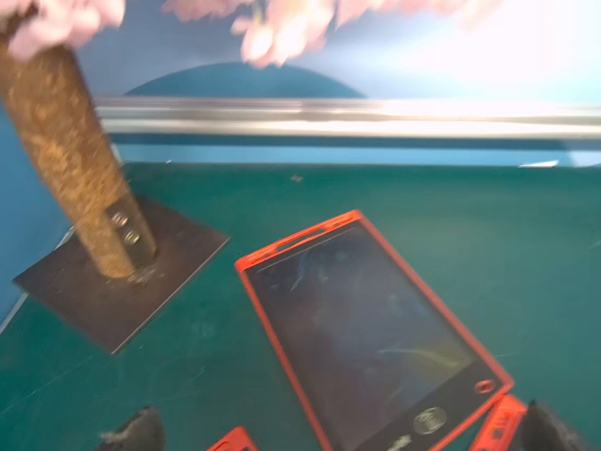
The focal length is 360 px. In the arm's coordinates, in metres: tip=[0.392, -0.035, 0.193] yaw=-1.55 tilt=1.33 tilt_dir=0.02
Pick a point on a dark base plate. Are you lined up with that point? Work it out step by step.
Dark base plate: at (113, 290)
Going straight down, the gripper lands: below the picture
Error right in the picture ≈ -0.203 m
Error up in the picture ≈ 0.158 m
Picture right, in the arm's axes = (cos(yaw), sin(yaw)) = (cos(-1.55), sin(-1.55)) = (0.021, -1.000)
Picture up, in the arm's axes = (-sin(yaw), cos(yaw)) = (1.000, 0.021)
Move = error right · picture right + error up · picture up = -0.203 · (0.021, -1.000) + 0.158 · (1.000, 0.021) = (0.154, 0.206) m
Target = tip + move = (0.392, -0.035) + (0.154, 0.206) = (0.546, 0.171) m
Length of the move = √(0.154² + 0.206²) = 0.257 m
Lined up (within 0.02 m)? 0.257 ≥ 0.02, so no
